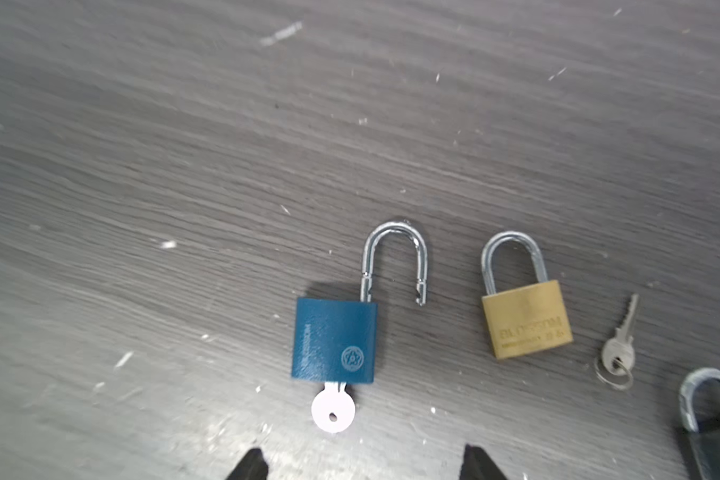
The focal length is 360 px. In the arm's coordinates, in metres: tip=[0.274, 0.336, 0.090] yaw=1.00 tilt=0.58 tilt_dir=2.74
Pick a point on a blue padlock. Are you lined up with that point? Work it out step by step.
Blue padlock: at (336, 346)
Going straight down, the gripper lands at: (380, 394)
Offset right in the picture: about -0.018 m
Offset up in the picture: about 0.023 m
Picture right, in the arm's axes = (cos(yaw), sin(yaw)) = (cos(1.00), sin(1.00)) = (0.540, 0.841)
Picture up, in the arm's axes = (-sin(yaw), cos(yaw)) = (-0.841, 0.540)
Move = offset right * picture right + offset up * picture up = -0.018 * (0.540, 0.841) + 0.023 * (-0.841, 0.540) = (-0.029, -0.003) m
Goal = tip + move = (0.274, 0.336) + (-0.029, -0.003) = (0.245, 0.333) m
Distance to move = sqrt((-0.029)^2 + (-0.003)^2) = 0.029 m
Lined up (within 0.02 m)? 0.029 >= 0.02, so no
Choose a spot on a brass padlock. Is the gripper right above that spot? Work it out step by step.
Brass padlock: at (526, 320)
Going straight down, the gripper lands at: (380, 394)
Offset right in the picture: about 0.067 m
Offset up in the picture: about 0.033 m
Picture right, in the arm's axes = (cos(yaw), sin(yaw)) = (cos(1.00), sin(1.00)) = (0.540, 0.841)
Picture up, in the arm's axes = (-sin(yaw), cos(yaw)) = (-0.841, 0.540)
Move = offset right * picture right + offset up * picture up = 0.067 * (0.540, 0.841) + 0.033 * (-0.841, 0.540) = (0.008, 0.074) m
Goal = tip + move = (0.274, 0.336) + (0.008, 0.074) = (0.282, 0.410) m
Distance to move = sqrt(0.008^2 + 0.074^2) = 0.074 m
Lined up (within 0.02 m)? 0.074 >= 0.02, so no
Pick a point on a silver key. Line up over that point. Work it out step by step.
Silver key: at (332, 409)
Going straight down, the gripper lands at: (380, 394)
Offset right in the picture: about -0.021 m
Offset up in the picture: about -0.004 m
Picture right, in the arm's axes = (cos(yaw), sin(yaw)) = (cos(1.00), sin(1.00)) = (0.540, 0.841)
Picture up, in the arm's axes = (-sin(yaw), cos(yaw)) = (-0.841, 0.540)
Move = offset right * picture right + offset up * picture up = -0.021 * (0.540, 0.841) + (-0.004) * (-0.841, 0.540) = (-0.008, -0.020) m
Goal = tip + move = (0.274, 0.336) + (-0.008, -0.020) = (0.266, 0.316) m
Distance to move = sqrt((-0.008)^2 + (-0.020)^2) = 0.022 m
Lined up already (within 0.02 m)? 0.022 >= 0.02, so no
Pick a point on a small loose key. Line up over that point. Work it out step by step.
Small loose key: at (619, 342)
Going straight down, the gripper lands at: (380, 394)
Offset right in the picture: about 0.111 m
Offset up in the picture: about 0.024 m
Picture right, in the arm's axes = (cos(yaw), sin(yaw)) = (cos(1.00), sin(1.00)) = (0.540, 0.841)
Picture up, in the arm's axes = (-sin(yaw), cos(yaw)) = (-0.841, 0.540)
Move = offset right * picture right + offset up * picture up = 0.111 * (0.540, 0.841) + 0.024 * (-0.841, 0.540) = (0.040, 0.106) m
Goal = tip + move = (0.274, 0.336) + (0.040, 0.106) = (0.314, 0.442) m
Distance to move = sqrt(0.040^2 + 0.106^2) = 0.113 m
Lined up already (within 0.02 m)? 0.113 >= 0.02, so no
